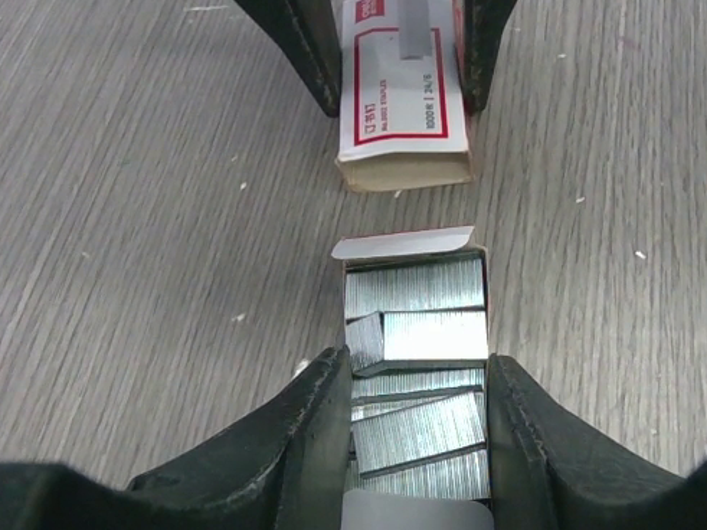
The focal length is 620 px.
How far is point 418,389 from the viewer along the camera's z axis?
5.66 inches

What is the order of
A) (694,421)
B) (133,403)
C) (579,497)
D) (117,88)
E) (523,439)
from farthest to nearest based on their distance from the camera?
(117,88), (133,403), (694,421), (523,439), (579,497)

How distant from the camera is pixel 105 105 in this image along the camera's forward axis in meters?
0.228

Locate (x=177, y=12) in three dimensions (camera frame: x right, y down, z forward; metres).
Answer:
(-0.065, -0.094, 0.245)

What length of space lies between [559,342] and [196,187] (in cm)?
12.0

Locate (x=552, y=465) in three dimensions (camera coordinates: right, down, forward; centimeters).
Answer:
(2.5, 2.5, 7.5)

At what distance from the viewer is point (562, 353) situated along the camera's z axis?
154 mm

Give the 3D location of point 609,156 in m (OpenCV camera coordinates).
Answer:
(0.077, -0.033, 0.179)

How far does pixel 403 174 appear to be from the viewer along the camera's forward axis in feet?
0.603

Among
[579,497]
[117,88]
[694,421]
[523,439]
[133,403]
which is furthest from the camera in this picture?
[117,88]

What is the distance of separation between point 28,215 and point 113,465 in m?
0.091

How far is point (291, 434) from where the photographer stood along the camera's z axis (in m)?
0.092

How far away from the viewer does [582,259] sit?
0.165m

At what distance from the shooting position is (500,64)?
20.4 centimetres

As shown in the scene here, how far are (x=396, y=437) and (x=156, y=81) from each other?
157 mm

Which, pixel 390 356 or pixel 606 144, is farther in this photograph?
pixel 606 144

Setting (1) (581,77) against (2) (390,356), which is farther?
(1) (581,77)

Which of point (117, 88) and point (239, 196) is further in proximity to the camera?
point (117, 88)

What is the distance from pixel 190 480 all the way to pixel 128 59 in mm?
200

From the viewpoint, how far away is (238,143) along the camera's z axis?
0.208 m

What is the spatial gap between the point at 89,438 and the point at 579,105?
0.558 ft

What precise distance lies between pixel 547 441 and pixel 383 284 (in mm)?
73

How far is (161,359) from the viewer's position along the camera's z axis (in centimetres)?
17.6
